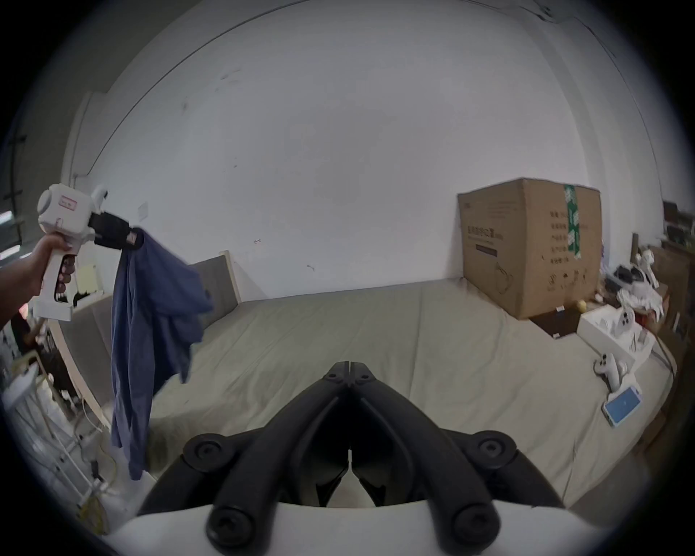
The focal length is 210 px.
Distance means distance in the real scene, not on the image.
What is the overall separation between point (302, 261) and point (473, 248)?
3.251 ft

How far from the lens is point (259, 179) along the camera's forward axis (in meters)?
1.15

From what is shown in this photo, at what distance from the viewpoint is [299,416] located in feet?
0.21

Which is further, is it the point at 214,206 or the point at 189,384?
the point at 214,206

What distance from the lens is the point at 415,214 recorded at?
1.09 m

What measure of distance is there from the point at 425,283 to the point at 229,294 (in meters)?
1.25

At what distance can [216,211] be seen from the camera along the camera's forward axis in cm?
122.7

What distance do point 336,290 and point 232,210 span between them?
89.6 cm

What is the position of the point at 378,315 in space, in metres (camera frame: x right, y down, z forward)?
(0.128, 0.153, 0.829)

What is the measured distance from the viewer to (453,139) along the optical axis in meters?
0.93

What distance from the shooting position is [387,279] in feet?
3.99

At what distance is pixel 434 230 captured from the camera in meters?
1.10

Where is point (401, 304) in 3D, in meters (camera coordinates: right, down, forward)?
(0.243, 0.116, 0.904)

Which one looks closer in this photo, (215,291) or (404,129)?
(404,129)

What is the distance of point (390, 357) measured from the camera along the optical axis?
554mm

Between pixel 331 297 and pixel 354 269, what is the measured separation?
0.743 ft

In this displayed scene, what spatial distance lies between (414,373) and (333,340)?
319 mm

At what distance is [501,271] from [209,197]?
70.88 inches

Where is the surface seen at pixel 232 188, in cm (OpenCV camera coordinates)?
(-77.6, -61.4, 117.6)

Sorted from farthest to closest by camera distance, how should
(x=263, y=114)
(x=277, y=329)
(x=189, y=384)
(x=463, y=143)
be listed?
(x=263, y=114) > (x=463, y=143) > (x=277, y=329) > (x=189, y=384)

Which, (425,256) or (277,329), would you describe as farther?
(425,256)

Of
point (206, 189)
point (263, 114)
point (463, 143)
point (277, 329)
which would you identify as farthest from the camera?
point (206, 189)

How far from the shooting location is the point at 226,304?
119.3cm
